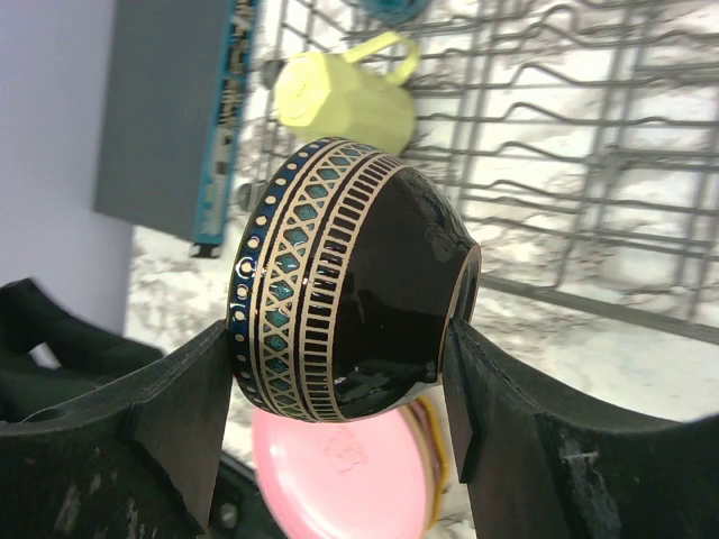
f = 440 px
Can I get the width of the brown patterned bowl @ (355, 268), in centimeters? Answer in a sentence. Side to side, the width of the brown patterned bowl @ (355, 268) is about 7.0 cm.
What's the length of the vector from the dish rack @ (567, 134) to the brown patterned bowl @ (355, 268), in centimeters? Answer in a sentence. The vector from the dish rack @ (567, 134) to the brown patterned bowl @ (355, 268) has a length of 29.6 cm.
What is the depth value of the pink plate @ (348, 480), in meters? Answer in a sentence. Seen from the camera, the pink plate @ (348, 480) lies at a depth of 0.413 m.
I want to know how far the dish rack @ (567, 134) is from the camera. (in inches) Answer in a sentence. The z-distance from the camera to the dish rack @ (567, 134) is 13.6 in.
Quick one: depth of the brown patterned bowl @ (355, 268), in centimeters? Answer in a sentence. The brown patterned bowl @ (355, 268) has a depth from the camera of 12.6 cm.
